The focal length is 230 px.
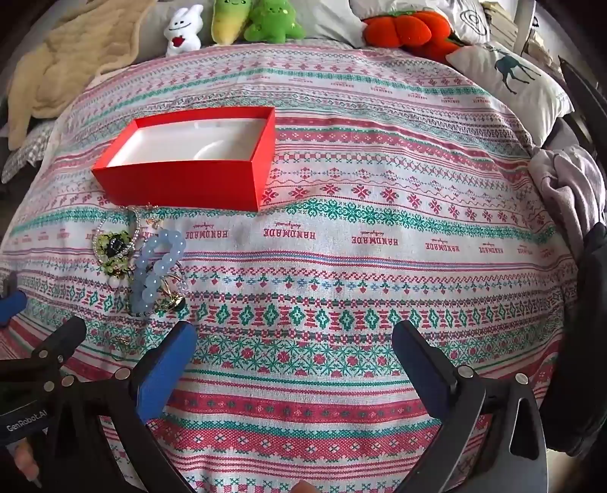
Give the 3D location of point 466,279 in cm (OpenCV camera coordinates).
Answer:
(15.9, 2.2, 17.6)

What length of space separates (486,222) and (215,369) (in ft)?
0.998

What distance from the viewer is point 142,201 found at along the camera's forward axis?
0.201 meters

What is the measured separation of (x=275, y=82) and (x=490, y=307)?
0.426 metres

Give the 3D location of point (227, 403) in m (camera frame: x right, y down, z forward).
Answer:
(-0.043, 0.092, 0.121)

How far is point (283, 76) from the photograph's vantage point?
31.5 centimetres

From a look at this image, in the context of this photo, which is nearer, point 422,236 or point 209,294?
point 209,294

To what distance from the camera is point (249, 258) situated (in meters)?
0.183

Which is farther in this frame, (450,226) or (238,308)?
(450,226)

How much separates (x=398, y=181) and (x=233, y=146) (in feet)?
0.549

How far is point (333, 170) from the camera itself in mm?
229

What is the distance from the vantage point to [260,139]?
0.549ft

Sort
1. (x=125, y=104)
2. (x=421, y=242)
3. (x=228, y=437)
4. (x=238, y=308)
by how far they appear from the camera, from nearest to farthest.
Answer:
(x=228, y=437) < (x=238, y=308) < (x=421, y=242) < (x=125, y=104)

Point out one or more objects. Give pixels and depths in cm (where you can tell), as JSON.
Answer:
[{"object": "red box", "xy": [182, 182], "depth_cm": 17.5}, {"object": "orange plush", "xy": [410, 30]}, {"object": "deer pillow", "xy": [512, 72]}, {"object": "patterned cloth", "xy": [361, 234], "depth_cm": 19.2}, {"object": "pale blue bead bracelet", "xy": [158, 265]}]

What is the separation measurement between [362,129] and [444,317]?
0.234 metres

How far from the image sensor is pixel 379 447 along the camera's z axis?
11.0 cm

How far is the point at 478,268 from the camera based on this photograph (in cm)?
17.9

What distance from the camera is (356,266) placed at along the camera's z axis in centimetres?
18.0
